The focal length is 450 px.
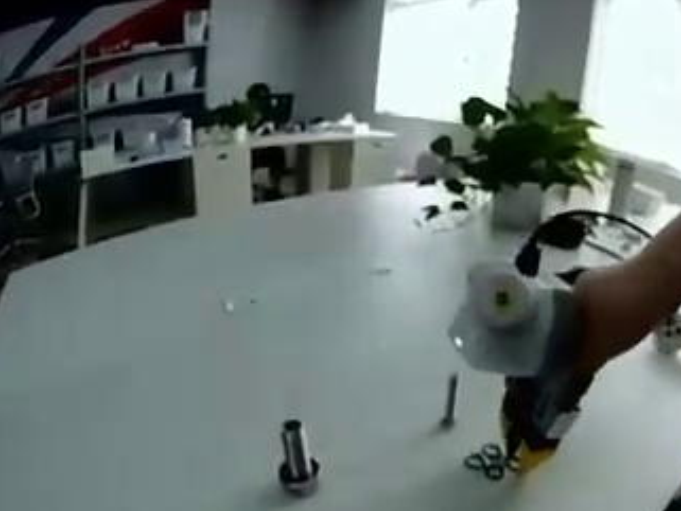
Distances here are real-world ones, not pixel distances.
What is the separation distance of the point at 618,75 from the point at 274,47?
419.8 cm

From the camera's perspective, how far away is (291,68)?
5465 millimetres

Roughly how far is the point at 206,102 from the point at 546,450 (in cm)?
552.1

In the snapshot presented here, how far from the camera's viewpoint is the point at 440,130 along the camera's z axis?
3.74 meters

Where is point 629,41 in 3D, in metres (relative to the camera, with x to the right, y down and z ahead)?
(1.574, -1.414, 2.086)

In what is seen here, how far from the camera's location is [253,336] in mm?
570

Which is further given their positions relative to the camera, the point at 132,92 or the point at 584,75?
the point at 132,92

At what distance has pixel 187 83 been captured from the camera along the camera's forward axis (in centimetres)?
488.6

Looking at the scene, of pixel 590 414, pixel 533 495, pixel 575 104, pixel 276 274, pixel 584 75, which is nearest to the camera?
pixel 533 495

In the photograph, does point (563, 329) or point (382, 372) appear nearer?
point (563, 329)

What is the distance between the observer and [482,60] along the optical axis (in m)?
3.24

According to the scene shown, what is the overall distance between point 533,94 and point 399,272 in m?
2.41

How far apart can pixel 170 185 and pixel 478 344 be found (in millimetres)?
4887

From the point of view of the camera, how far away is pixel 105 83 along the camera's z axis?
4.35 m

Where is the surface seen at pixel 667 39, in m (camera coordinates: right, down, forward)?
(1.703, -1.396, 1.875)

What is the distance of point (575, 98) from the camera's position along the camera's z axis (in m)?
2.35

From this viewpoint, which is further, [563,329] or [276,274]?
[276,274]

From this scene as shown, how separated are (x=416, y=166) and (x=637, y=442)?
3457 mm

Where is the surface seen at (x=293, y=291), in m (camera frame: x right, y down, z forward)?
(-0.072, 0.054, 0.694)

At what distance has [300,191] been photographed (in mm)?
4299

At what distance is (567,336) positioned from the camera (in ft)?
0.84

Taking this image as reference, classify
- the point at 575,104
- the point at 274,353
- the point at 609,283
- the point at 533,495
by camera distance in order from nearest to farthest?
the point at 609,283, the point at 533,495, the point at 274,353, the point at 575,104

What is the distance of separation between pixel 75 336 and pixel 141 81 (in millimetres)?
4980
